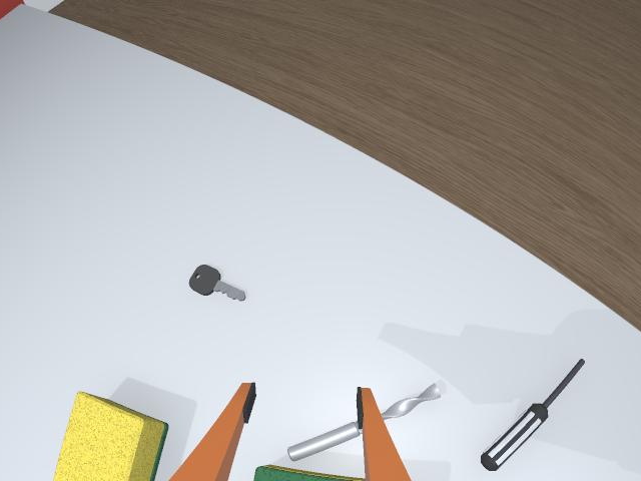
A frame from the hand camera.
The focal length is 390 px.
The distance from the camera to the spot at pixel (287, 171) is 336 mm.
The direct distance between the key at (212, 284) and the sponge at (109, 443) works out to 139 mm.
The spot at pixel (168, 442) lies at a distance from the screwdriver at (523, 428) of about 234 mm.
